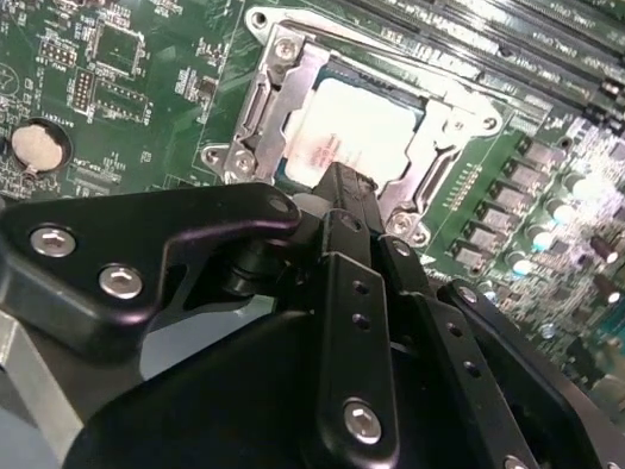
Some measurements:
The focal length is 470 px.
Estimate the distance that separates the metal-framed socket at pixel (268, 94) and the spot at pixel (139, 326).
Answer: 12.4cm
How far does the camera sit from the green motherboard at pixel (113, 66)?
Answer: 17.6cm
What is the distance between the camera and the metal-framed socket at pixel (268, 94)?
Answer: 17.4cm
Please determine how far apart the green motherboard at pixel (113, 66) and the spot at pixel (291, 98) are.
Answer: 6.9cm
Could you figure out which of the spot at pixel (291, 98) and the spot at pixel (280, 332) is farther away?
Answer: the spot at pixel (291, 98)
How much extra distance from the camera does the spot at pixel (599, 394) have compared with the spot at pixel (139, 326)?
Answer: 15.0cm
